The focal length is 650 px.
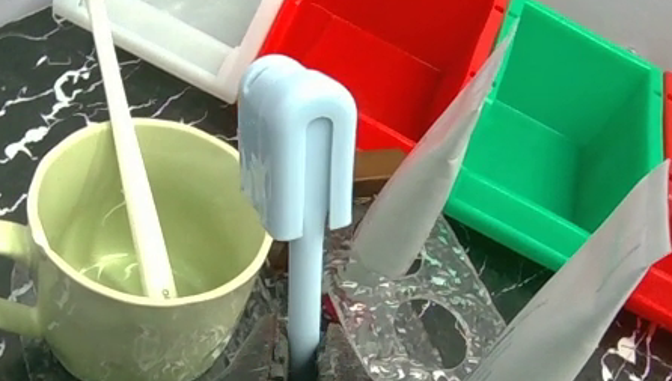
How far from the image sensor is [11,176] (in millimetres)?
330

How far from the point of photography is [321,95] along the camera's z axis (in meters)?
0.102

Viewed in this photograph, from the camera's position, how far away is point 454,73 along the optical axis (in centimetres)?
46.0

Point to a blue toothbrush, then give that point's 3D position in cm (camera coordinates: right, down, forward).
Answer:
[296,164], at (-0.7, -0.4, 10.6)

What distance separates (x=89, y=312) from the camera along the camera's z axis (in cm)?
21.6

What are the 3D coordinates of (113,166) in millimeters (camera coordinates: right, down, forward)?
(-90, -9, 262)

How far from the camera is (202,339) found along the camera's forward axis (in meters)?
0.242

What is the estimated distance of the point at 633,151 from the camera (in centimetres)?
42.4

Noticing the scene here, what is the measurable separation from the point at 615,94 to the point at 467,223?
0.180 meters

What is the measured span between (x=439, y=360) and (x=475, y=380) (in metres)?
0.108

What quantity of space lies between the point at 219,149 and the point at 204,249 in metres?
0.047

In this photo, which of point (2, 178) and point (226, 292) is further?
point (2, 178)

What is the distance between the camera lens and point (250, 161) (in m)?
0.115

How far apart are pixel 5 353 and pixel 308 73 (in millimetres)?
231

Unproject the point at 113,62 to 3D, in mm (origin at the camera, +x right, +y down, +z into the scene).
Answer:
(-83, -47, 245)

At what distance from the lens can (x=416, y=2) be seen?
0.491m

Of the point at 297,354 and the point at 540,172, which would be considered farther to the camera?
the point at 540,172

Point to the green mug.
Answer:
[139, 277]

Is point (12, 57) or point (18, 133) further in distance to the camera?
point (12, 57)
